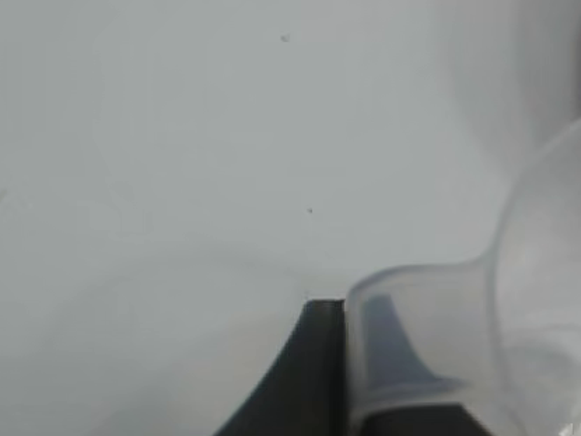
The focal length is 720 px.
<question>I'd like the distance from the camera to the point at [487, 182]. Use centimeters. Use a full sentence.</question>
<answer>Along the camera's viewing axis, the point at [487, 182] is 22.0 centimetres out.</answer>
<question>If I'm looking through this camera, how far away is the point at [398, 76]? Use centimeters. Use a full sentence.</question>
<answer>The point at [398, 76] is at a depth of 24.3 centimetres.</answer>
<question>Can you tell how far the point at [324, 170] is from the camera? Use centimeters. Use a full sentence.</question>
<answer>The estimated depth of the point at [324, 170] from the camera is 23.1 centimetres.</answer>
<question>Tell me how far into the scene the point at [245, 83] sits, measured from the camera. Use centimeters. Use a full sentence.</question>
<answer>The depth of the point at [245, 83] is 25.2 centimetres.</answer>
